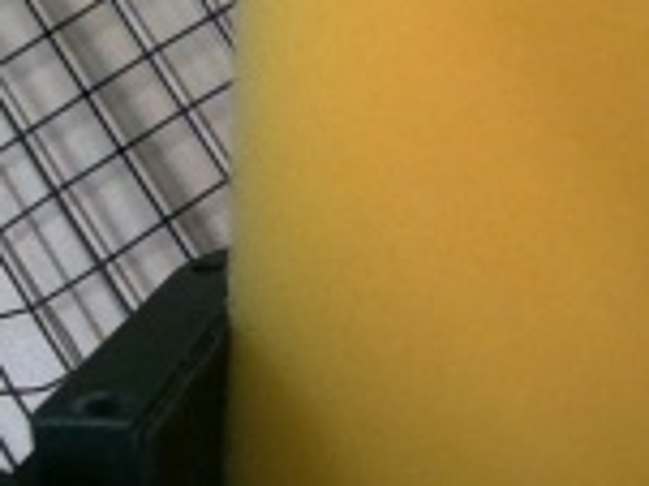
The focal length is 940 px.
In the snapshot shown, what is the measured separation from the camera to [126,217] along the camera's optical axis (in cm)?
17.2

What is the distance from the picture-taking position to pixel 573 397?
6.7 cm

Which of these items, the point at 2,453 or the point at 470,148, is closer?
the point at 470,148

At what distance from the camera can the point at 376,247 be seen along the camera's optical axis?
0.232 feet

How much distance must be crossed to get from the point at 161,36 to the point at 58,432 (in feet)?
0.39

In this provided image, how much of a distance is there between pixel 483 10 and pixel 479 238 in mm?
17

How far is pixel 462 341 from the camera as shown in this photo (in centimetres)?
6.9

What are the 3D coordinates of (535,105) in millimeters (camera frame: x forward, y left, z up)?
(67, -15, 10)

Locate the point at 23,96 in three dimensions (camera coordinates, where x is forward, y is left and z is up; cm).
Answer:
(17.7, 5.1, 2.6)

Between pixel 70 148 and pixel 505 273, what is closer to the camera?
pixel 505 273

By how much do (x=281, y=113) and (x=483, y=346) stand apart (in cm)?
2.3

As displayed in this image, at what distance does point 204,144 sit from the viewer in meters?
0.17

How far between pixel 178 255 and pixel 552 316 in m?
0.11

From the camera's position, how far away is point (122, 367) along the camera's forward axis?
7.4 centimetres

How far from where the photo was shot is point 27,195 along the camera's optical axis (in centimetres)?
17.5

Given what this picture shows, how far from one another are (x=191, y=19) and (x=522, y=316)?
122mm

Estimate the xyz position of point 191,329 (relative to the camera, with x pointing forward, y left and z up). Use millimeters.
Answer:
(79, 10, -7)

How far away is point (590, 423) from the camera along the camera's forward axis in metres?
0.07

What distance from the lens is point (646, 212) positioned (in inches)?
2.57

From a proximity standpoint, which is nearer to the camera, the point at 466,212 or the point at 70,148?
the point at 466,212

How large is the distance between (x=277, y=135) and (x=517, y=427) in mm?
29
